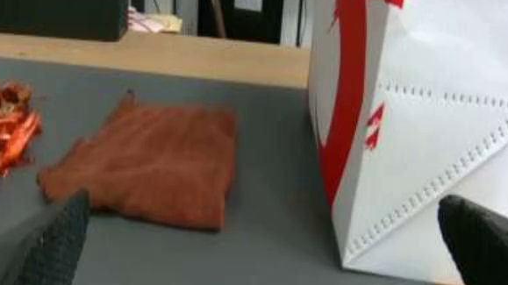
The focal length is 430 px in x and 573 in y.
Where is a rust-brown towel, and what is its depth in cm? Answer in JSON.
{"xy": [159, 163], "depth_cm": 35.8}
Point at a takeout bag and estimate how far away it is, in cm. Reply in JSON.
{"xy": [477, 67], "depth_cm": 24.3}
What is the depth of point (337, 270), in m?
0.287
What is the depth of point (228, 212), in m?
0.336
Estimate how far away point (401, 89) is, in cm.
24.6
